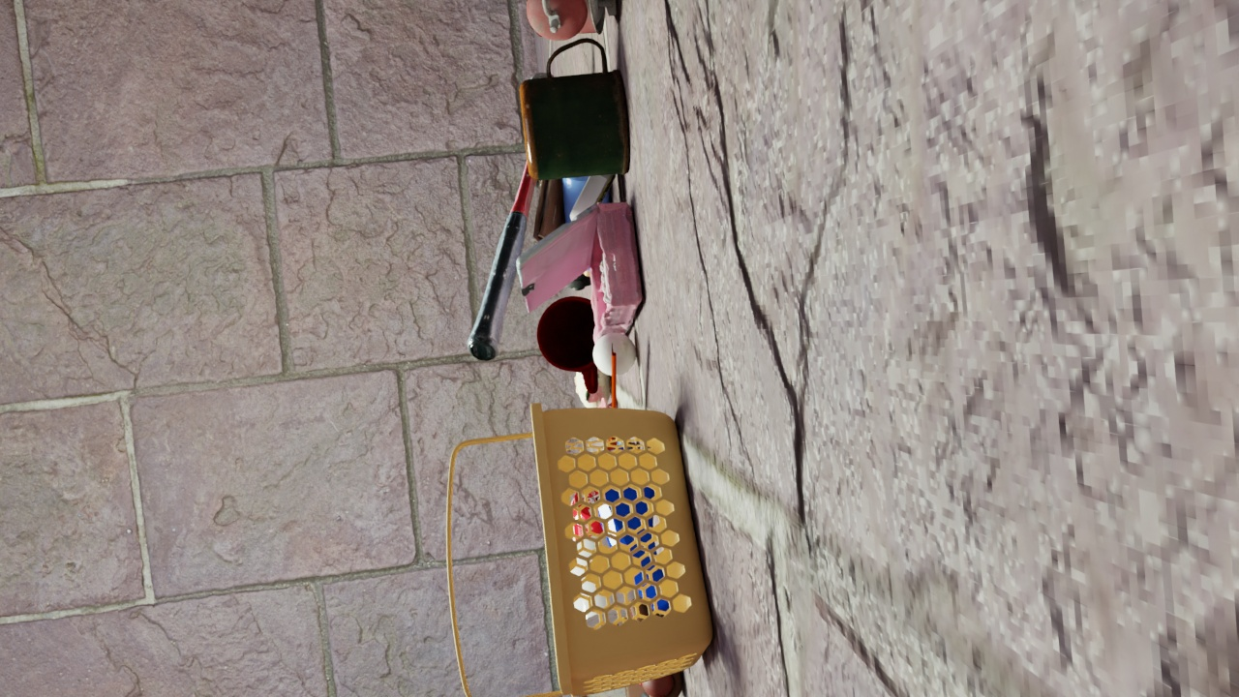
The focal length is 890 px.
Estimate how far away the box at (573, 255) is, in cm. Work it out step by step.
Edge pixels: (598, 203), (598, 337)
Actual size ≈ 12.5 cm
Size in pixels = 337 - 203 = 134 px
Depth = focal length · actual size / size in pixels = 890 · 12.5 / 134 = 83.0 cm
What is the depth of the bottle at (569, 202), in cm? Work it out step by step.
Edge pixels: (587, 177), (587, 283)
Actual size ≈ 11.2 cm
Size in pixels = 283 - 177 = 106 px
Depth = focal length · actual size / size in pixels = 890 · 11.2 / 106 = 94.0 cm
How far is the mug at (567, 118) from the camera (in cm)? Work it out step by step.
Edge pixels: (580, 38), (580, 177)
Actual size ≈ 11.4 cm
Size in pixels = 177 - 38 = 139 px
Depth = focal length · actual size / size in pixels = 890 · 11.4 / 139 = 73.0 cm
